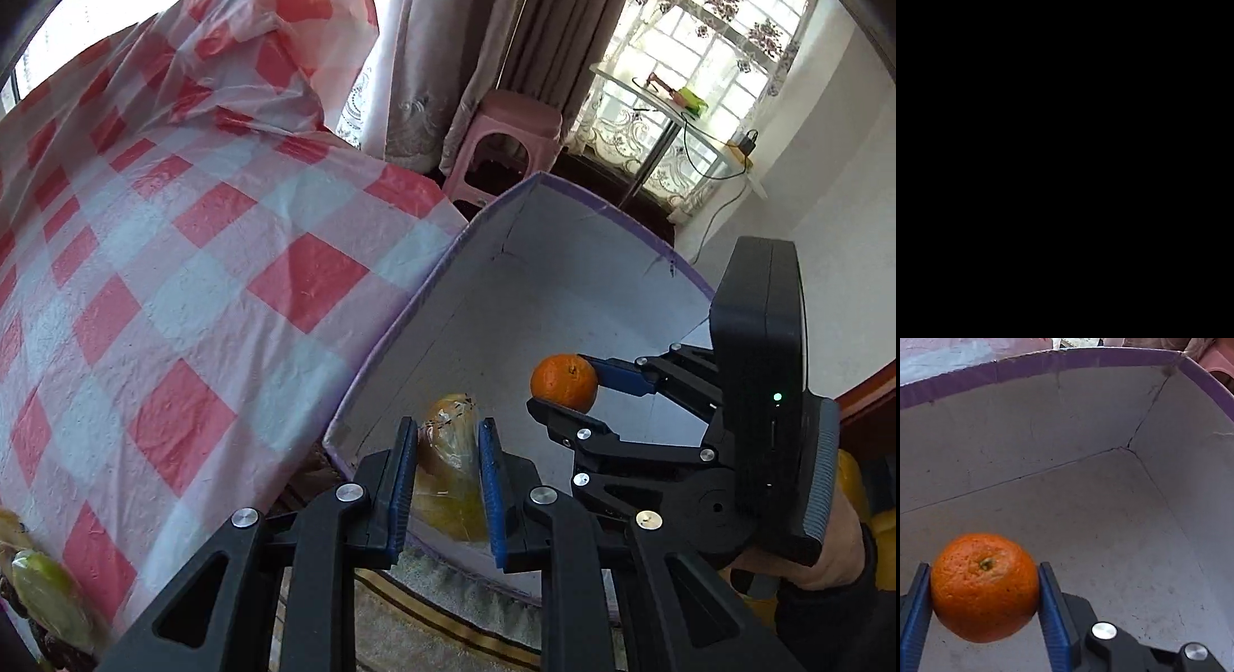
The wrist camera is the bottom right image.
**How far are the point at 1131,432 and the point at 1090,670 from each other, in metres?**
0.24 m

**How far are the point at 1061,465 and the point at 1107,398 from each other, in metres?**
0.08 m

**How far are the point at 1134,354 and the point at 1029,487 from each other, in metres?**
0.13 m

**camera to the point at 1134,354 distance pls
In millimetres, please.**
194 mm

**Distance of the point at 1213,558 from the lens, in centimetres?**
25 cm

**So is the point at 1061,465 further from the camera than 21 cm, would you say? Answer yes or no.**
Yes

